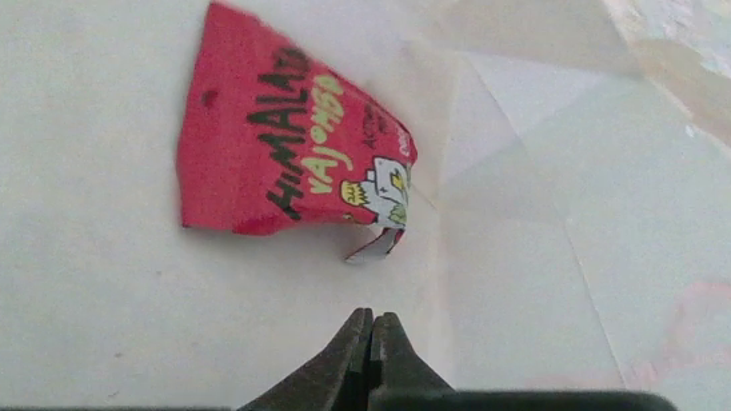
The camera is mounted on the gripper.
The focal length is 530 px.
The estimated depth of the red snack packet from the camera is 19.6 cm.
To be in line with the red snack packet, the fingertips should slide 3.8 cm to the left.
